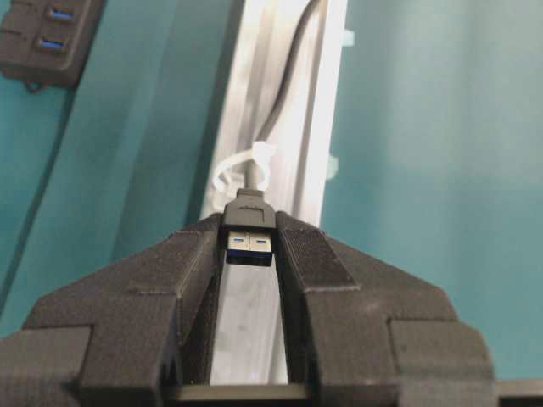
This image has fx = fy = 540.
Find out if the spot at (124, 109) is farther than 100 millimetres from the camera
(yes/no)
Yes.

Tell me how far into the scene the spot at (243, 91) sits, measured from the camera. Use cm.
30.5 centimetres.

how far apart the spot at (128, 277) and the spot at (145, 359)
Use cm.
2.7 centimetres.

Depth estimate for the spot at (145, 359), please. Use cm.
6.9 centimetres.

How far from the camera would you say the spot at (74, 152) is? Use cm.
30.1 centimetres.

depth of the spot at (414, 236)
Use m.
0.303 metres.

